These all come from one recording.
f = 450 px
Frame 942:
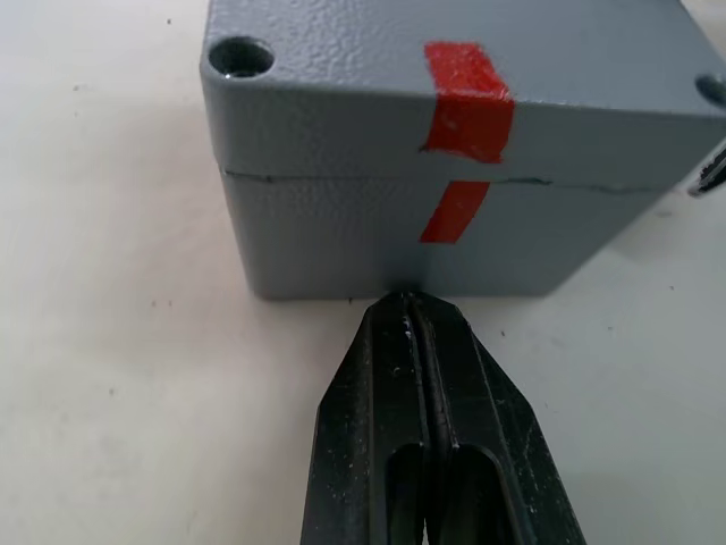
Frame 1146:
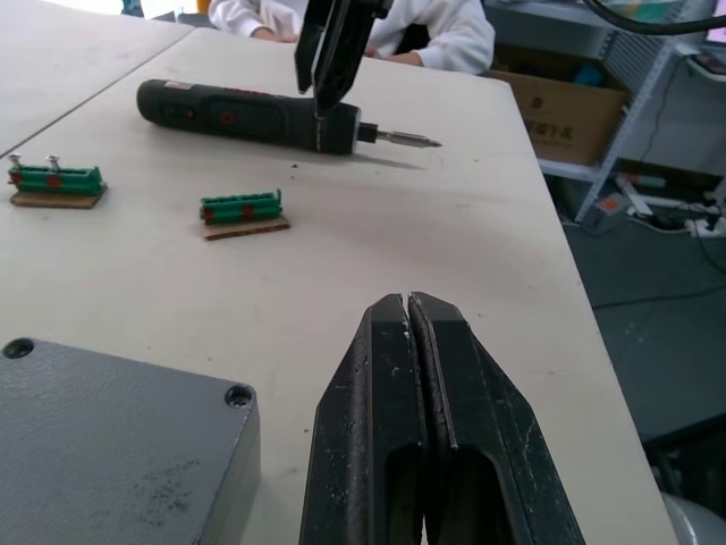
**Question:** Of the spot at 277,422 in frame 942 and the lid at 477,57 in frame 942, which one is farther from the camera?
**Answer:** the spot at 277,422 in frame 942

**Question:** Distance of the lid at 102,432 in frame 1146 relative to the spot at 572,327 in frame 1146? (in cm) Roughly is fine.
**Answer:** 23 cm

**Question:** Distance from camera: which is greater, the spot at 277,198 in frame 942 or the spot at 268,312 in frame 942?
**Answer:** the spot at 268,312 in frame 942

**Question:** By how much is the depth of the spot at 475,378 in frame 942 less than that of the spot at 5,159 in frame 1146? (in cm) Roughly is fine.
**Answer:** 23 cm

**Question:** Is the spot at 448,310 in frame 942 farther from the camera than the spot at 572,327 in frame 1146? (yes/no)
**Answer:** no

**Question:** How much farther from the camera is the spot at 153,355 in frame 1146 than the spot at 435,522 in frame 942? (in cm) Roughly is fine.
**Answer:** 14 cm

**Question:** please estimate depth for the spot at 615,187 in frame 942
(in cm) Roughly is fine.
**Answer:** 7 cm

